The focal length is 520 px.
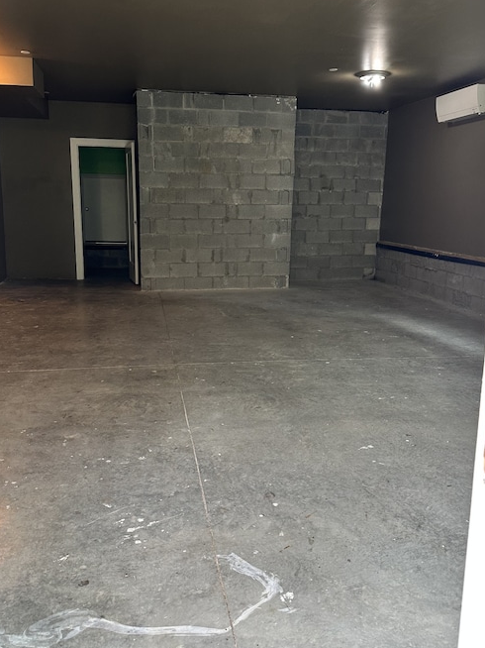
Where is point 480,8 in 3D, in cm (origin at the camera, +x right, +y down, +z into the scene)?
(168, -223, 360)

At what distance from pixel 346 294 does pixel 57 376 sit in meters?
4.37

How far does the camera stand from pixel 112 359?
3987 millimetres

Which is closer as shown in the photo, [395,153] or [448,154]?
[448,154]

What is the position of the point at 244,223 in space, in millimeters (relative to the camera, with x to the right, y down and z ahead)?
(35, -1380, 7075)

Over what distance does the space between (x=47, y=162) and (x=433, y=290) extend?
5.67m

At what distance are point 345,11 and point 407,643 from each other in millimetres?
3835

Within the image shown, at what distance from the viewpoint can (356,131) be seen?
25.4ft

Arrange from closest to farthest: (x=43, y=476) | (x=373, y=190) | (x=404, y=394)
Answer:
1. (x=43, y=476)
2. (x=404, y=394)
3. (x=373, y=190)

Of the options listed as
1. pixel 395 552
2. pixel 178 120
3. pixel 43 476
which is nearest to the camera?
pixel 395 552

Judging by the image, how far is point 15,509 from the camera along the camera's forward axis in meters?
2.05

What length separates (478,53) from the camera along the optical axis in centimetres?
467

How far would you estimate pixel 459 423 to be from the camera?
2.91m

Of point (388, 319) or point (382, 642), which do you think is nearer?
point (382, 642)

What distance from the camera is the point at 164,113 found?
21.5 ft

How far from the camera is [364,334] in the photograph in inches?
191

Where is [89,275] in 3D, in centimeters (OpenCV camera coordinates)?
(-249, -79, 843)

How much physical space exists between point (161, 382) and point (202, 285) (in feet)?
12.5

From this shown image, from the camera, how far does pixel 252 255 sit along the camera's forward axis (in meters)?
7.20

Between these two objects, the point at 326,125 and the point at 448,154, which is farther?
the point at 326,125

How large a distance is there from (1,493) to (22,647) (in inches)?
33.8

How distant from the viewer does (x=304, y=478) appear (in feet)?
7.59

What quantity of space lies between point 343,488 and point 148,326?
10.5ft
